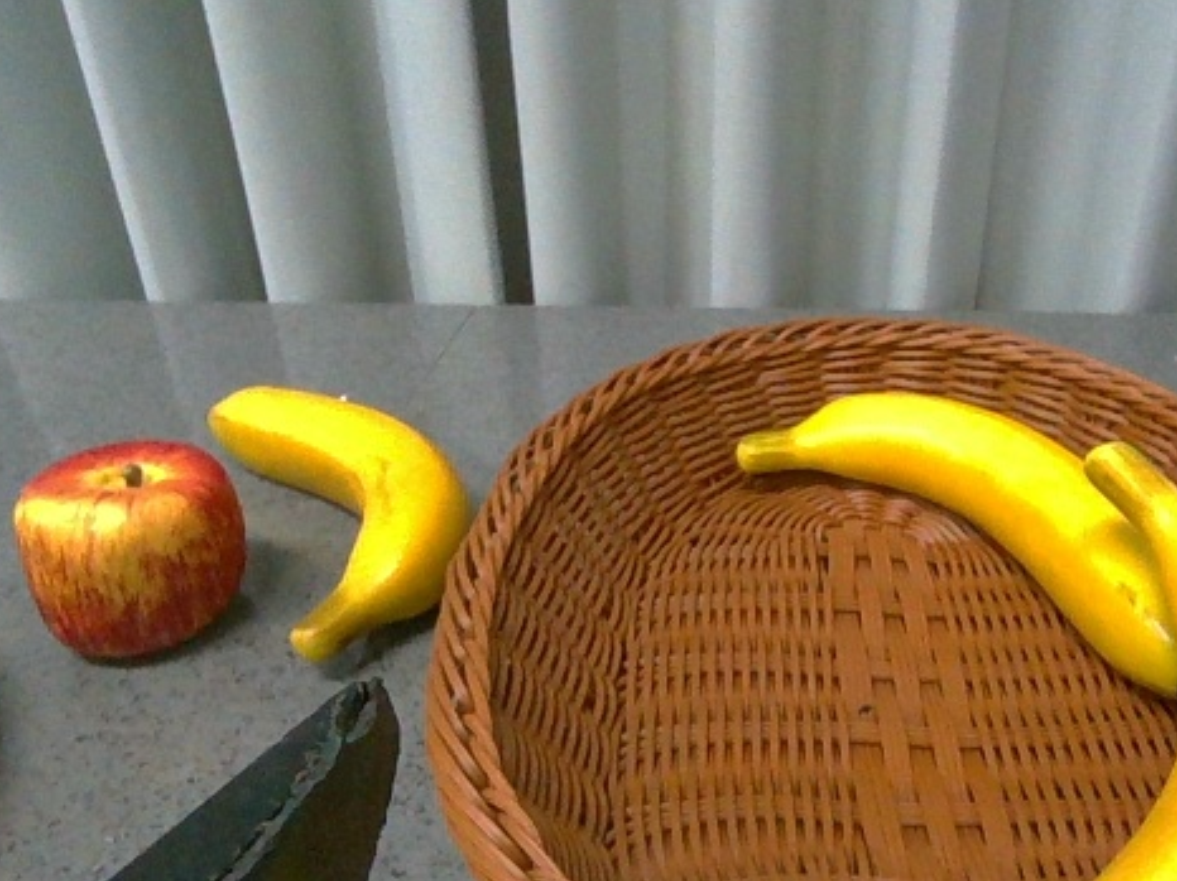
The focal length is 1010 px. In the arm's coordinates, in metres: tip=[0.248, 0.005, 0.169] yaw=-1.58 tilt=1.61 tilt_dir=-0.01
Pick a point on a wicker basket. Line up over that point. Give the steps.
Wicker basket: pixel (781, 758)
Where the gripper would land: below the picture
Gap right in the picture ~ 0.013 m
Gap up in the picture ~ 0.139 m
Picture right, in the arm's axes = (cos(yaw), sin(yaw)) = (cos(-1.58), sin(-1.58)) = (-0.009, -1.000)
Picture up, in the arm's axes = (-sin(yaw), cos(yaw)) = (1.000, -0.009)
Move = gap right * picture right + gap up * picture up = 0.013 * (-0.009, -1.000) + 0.139 * (1.000, -0.009) = (0.139, -0.014) m
Target = tip + move = (0.248, 0.005) + (0.139, -0.014) = (0.387, -0.009) m
Length of the move = sqrt(0.139**2 + (-0.014)**2) = 0.140 m
Lined up to begin with (within 0.02 m)? 0.140 >= 0.02, so no
